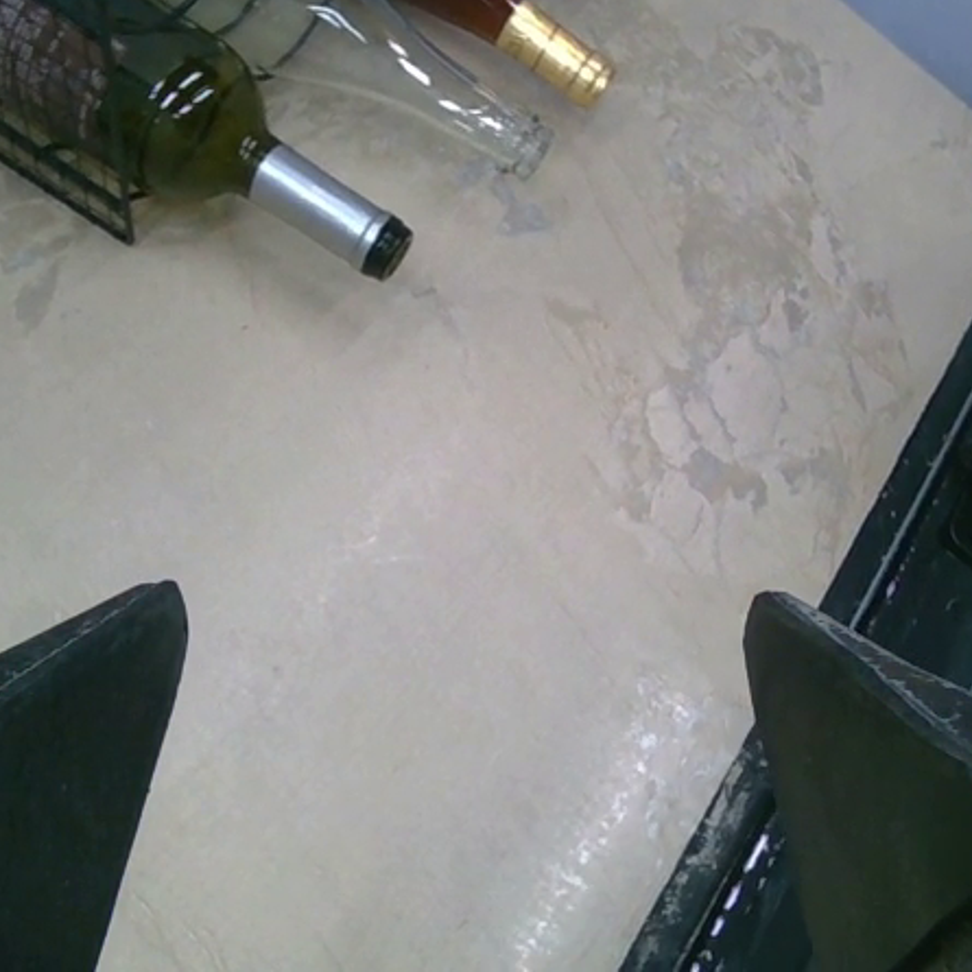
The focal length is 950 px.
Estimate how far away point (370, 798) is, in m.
0.377
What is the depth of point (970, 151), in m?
0.666
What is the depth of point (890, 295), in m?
0.583
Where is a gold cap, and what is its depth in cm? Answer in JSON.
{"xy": [534, 38], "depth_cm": 50.7}
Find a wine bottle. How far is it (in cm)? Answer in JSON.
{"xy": [160, 97], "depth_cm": 38.7}
